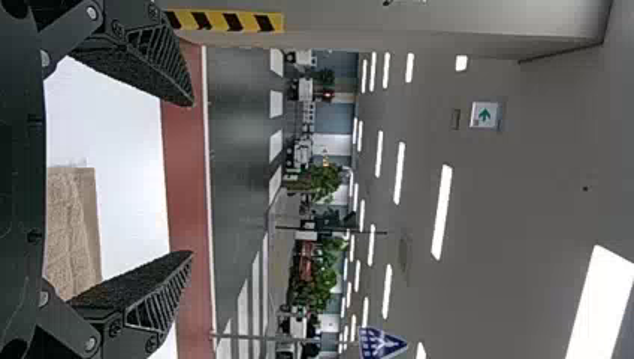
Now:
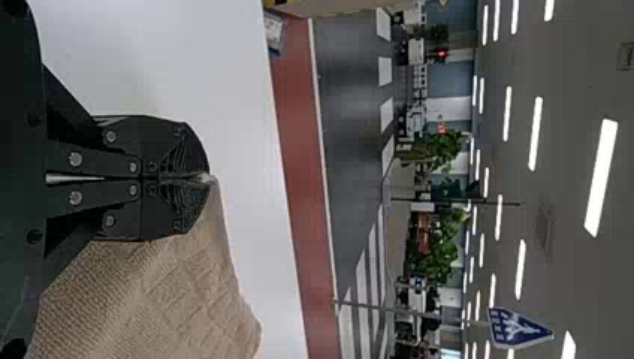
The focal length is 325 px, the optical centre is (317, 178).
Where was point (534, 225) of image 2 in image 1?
[397, 251]
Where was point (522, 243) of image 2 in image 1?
[389, 268]
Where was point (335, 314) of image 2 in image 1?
[213, 349]
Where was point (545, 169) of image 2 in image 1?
[405, 203]
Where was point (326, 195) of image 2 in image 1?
[210, 222]
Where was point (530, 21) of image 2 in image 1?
[396, 80]
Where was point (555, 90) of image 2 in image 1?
[413, 138]
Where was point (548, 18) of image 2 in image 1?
[408, 80]
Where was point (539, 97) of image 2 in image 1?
[401, 142]
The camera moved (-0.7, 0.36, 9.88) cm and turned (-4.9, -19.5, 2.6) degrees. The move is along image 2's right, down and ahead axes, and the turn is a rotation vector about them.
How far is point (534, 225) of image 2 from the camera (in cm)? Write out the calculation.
Match in image 1: (397, 251)
Lens distortion: small
With the camera's turn undone = (397, 251) rotated by (4.9, 19.5, -2.6) degrees = (531, 224)
Parallax in x = 531 - 534 = -3 px, too small to triangulate
Estimated depth: about 554.3 cm
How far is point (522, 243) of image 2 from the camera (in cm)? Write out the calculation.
Match in image 1: (389, 268)
Lens distortion: small
With the camera's turn undone = (389, 268) rotated by (4.9, 19.5, -2.6) degrees = (521, 243)
Parallax in x = 521 - 522 = -1 px, too small to triangulate
Estimated depth: about 623.2 cm
